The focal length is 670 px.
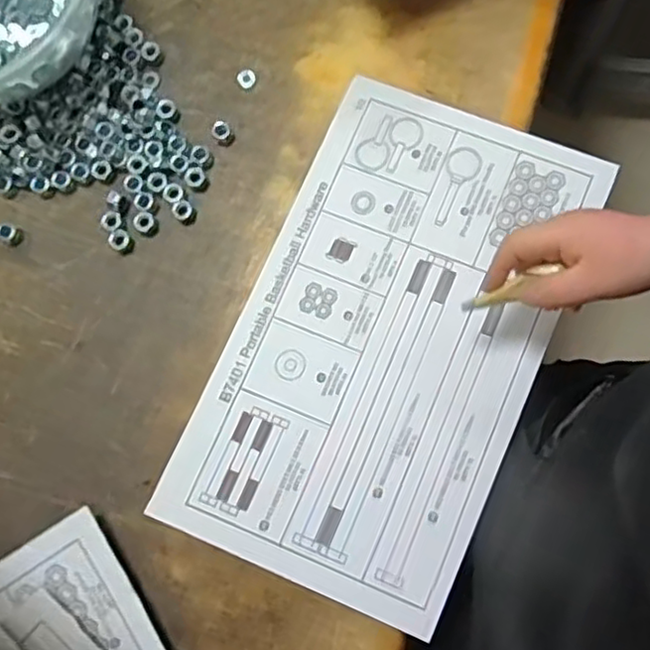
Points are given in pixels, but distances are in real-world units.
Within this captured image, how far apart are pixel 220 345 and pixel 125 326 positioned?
3.06 inches

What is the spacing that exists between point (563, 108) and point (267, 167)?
0.922 m

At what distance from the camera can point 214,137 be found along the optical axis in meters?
0.560

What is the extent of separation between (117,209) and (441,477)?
32.9 cm

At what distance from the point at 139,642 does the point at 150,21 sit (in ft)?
1.624

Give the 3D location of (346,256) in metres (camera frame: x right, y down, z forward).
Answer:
(0.021, -0.052, 0.523)

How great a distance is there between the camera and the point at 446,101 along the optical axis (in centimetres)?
53.9

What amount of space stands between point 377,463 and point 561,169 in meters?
0.268

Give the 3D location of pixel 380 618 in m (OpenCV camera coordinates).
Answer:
(0.042, 0.207, 0.461)

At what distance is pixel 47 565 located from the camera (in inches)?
19.47

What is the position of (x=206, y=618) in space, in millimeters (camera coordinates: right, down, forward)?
(-82, 214, 492)

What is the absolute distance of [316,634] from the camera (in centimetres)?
47.4

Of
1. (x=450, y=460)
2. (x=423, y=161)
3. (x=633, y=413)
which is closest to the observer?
(x=633, y=413)

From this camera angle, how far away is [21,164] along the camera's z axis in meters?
0.569

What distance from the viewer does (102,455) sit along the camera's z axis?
0.525 metres

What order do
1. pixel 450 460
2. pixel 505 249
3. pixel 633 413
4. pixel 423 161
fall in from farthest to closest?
pixel 423 161 > pixel 450 460 > pixel 505 249 > pixel 633 413

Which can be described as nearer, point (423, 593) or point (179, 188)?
point (423, 593)

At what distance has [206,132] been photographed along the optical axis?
1.857 feet

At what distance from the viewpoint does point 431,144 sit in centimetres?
52.9

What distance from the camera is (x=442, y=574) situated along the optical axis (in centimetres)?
46.2

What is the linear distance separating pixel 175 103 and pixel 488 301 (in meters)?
0.317

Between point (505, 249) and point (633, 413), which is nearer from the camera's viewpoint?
point (633, 413)
